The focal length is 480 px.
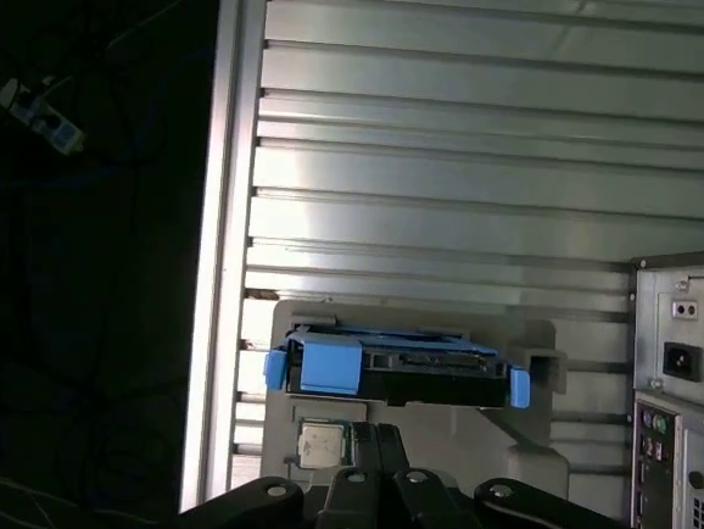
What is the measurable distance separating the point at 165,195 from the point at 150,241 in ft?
0.396

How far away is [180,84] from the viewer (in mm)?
1205

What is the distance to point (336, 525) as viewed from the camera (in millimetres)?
88

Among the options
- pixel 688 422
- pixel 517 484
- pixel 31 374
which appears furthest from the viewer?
pixel 31 374

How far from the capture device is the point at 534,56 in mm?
390

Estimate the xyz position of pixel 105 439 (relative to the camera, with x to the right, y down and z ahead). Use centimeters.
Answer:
(-60.1, 42.6, 115.6)

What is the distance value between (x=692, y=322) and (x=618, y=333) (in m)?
0.056

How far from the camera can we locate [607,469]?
1.237ft

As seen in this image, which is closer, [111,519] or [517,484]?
[517,484]

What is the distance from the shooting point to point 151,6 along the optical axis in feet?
3.971

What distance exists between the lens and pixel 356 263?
0.378 meters

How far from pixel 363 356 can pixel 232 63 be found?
0.275 metres

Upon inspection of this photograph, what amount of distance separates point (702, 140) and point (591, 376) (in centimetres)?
21.3

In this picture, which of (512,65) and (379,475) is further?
(512,65)

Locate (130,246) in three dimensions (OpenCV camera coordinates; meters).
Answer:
(-0.547, -0.044, 1.177)

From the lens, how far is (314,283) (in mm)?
376

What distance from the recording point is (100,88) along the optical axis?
1.191m

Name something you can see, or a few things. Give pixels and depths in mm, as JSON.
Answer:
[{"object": "small chip", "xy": [320, 444], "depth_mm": 350}, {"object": "grey holder plate", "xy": [417, 321], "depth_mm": 374}]
